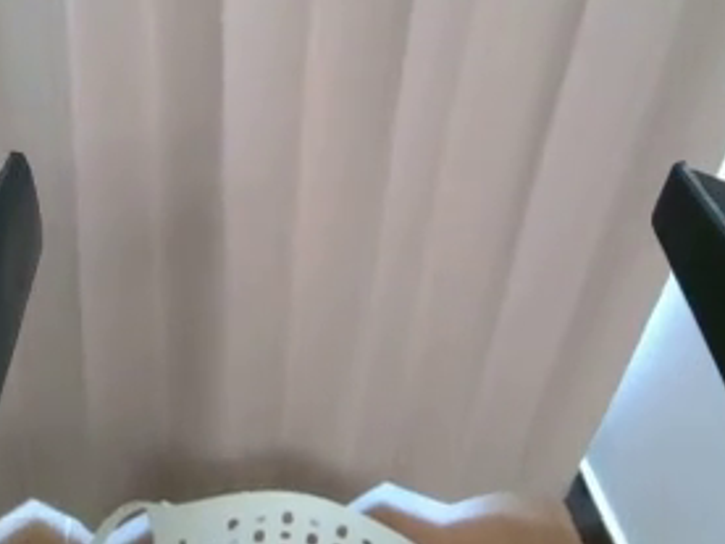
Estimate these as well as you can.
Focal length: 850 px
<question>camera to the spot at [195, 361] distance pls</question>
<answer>Looks like 44.6 in.</answer>
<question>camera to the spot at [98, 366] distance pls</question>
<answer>Looks like 43.4 in.</answer>
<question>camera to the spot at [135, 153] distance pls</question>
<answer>Looks like 36.2 in.</answer>
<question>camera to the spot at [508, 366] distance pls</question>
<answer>Looks like 49.8 in.</answer>
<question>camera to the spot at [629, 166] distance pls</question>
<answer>Looks like 42.3 in.</answer>
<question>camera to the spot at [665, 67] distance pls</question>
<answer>Looks like 39.0 in.</answer>
